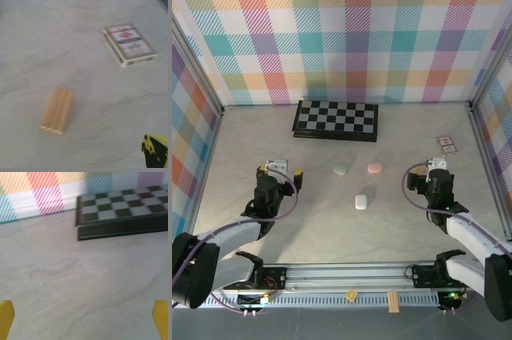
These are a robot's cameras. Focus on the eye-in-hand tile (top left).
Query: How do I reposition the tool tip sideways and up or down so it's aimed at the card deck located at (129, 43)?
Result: 11.4 cm to the right and 2.1 cm up to line up with the card deck located at (129, 43).
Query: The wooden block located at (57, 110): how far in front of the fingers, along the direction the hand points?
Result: That'd be 9.6 cm.
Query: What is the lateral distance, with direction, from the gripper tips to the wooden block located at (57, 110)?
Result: Something like 1.1 cm to the left.
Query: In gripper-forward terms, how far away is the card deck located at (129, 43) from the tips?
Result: Close to 20.4 cm.
